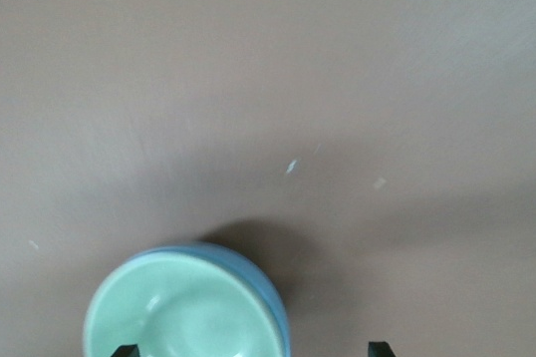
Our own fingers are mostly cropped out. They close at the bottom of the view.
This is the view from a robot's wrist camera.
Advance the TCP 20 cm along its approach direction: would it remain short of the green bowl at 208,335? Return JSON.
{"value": false}
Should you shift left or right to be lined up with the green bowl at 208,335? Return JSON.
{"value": "left"}
